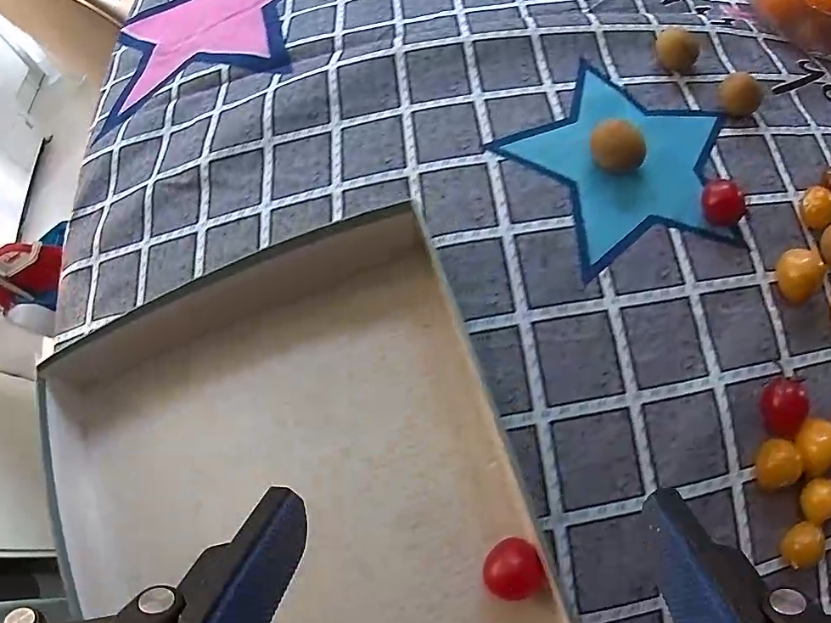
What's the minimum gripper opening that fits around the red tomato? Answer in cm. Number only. 2.3
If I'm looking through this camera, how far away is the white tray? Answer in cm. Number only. 21.8
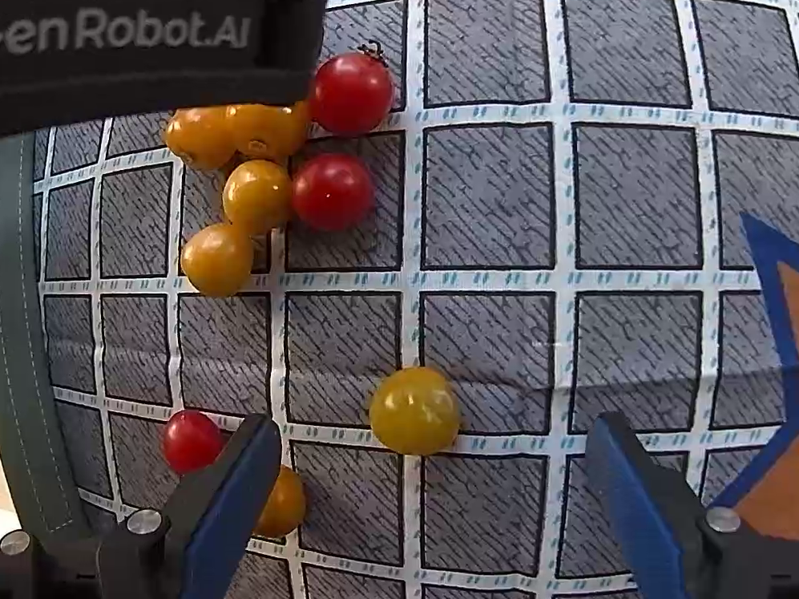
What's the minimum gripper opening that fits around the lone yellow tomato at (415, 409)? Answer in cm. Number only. 2.2
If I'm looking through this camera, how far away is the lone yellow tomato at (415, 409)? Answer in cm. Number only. 11.2
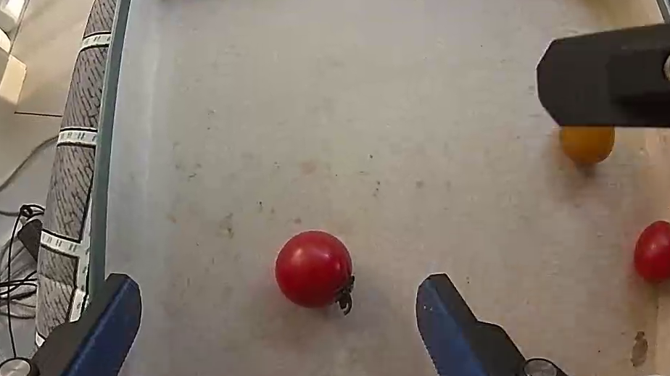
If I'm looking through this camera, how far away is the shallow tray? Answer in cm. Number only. 17.0
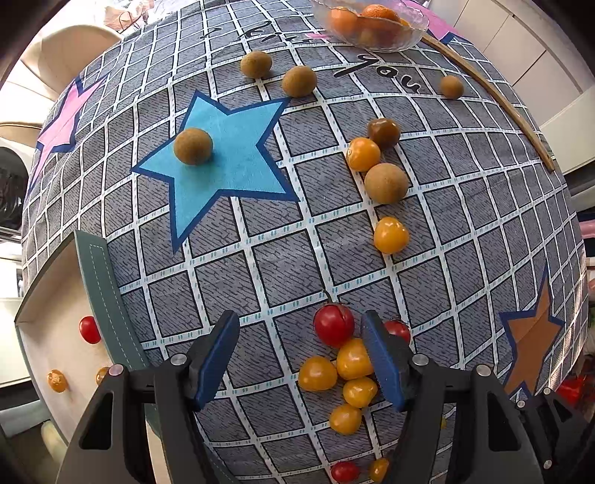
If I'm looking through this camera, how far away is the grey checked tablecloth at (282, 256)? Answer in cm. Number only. 13.4
